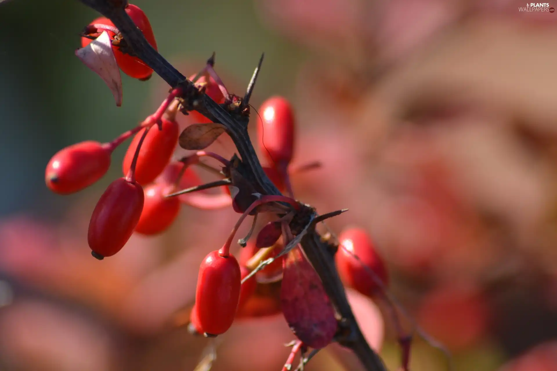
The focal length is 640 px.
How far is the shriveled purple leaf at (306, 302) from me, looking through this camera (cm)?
7.8 centimeters
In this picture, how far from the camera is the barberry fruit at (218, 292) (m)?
0.074 meters
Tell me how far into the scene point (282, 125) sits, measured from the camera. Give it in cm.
9.5 centimeters
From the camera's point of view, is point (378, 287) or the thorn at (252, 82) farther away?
Point (378, 287)
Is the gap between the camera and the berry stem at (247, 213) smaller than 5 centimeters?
No
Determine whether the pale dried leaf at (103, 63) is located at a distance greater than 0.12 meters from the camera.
No
